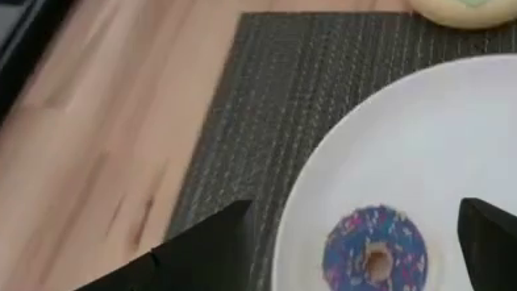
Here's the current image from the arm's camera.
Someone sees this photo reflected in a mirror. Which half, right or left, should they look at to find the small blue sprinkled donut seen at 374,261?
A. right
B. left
B. left
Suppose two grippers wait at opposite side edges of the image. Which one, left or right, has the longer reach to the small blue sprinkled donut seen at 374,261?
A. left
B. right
A. left
